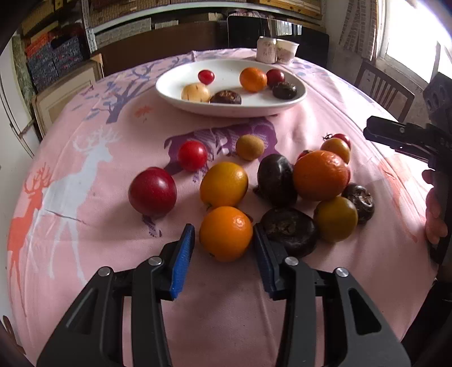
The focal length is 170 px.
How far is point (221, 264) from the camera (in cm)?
11.6
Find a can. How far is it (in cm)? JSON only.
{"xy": [265, 54], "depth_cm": 40.4}
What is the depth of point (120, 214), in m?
0.139
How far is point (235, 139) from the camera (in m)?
0.197
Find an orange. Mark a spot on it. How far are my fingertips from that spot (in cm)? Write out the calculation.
Where the fingertips would meet: pixel (223, 231), depth ~ 13.1 cm
Orange: pixel (226, 229), depth ~ 10.2 cm
Ahead = object depth - fingertip depth = 10.2 - 13.1 = -2.9 cm
Right of the fingertips ~ 0.2 cm
Down from the fingertips ~ -0.9 cm
Distance = sqrt(ahead**2 + right**2 + down**2) = sqrt((-2.9)**2 + 0.2**2 + (-0.9)**2) = 3.0 cm
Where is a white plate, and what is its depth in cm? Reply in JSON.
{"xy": [256, 105], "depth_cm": 17.6}
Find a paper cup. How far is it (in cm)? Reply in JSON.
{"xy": [286, 48], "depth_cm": 38.5}
